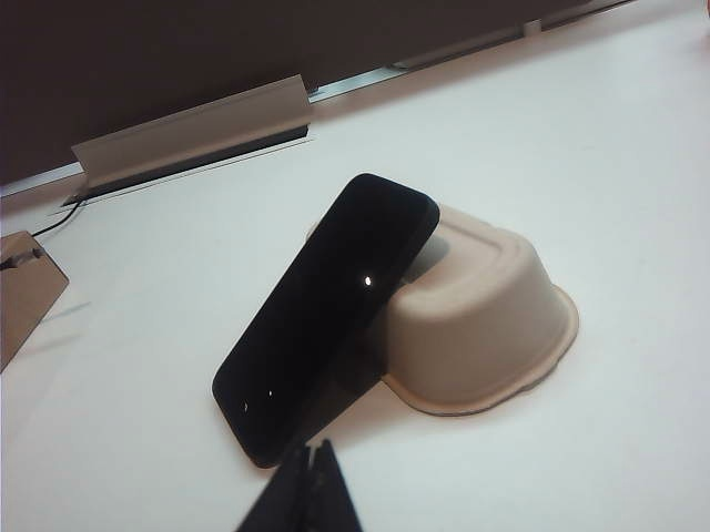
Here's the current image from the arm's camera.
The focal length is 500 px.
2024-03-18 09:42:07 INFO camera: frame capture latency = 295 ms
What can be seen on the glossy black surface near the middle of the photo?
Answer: It has a few small, bright spots of reflected light.
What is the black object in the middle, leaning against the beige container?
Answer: A phone
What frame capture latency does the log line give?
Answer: The log line gives a frame capture latency of 295 ms.
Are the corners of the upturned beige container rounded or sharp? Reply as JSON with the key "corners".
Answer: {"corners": "rounded"}
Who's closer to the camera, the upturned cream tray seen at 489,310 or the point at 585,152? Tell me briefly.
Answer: The upturned cream tray seen at 489,310 is nearer.
